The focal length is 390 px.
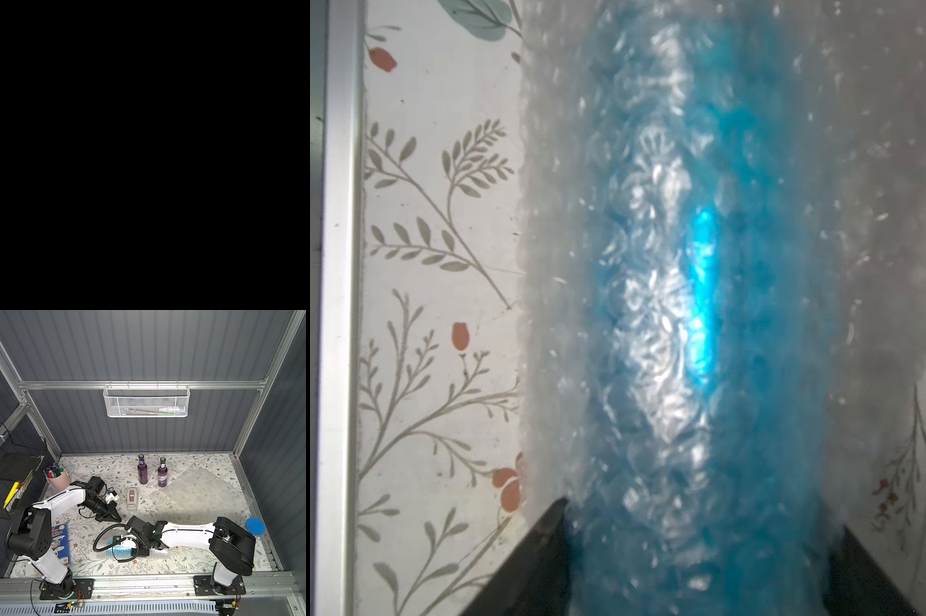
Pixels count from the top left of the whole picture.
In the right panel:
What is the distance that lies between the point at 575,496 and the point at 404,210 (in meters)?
0.106

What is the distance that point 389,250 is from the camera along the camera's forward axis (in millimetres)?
141

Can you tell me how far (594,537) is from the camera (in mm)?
74

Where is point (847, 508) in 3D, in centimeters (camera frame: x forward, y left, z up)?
(12.7, -8.3, -6.8)

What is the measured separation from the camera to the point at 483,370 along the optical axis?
0.138 meters

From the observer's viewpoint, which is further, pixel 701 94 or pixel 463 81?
pixel 463 81

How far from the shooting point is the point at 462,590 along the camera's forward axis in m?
0.138

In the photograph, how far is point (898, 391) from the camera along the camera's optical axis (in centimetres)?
12.5

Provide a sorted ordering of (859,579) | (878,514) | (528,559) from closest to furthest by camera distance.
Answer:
(859,579)
(528,559)
(878,514)

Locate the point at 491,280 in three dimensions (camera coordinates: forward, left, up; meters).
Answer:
(0.138, 0.040, 0.009)

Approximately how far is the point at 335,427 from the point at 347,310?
3.4cm

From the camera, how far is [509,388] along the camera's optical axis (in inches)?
5.40

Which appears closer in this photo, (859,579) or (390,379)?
(859,579)

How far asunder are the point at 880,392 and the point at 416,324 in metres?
0.161

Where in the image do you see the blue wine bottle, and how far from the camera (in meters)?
(698, 264), 0.066 meters

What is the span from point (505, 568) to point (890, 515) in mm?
131

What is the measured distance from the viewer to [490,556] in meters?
0.137

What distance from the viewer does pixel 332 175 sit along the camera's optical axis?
143mm
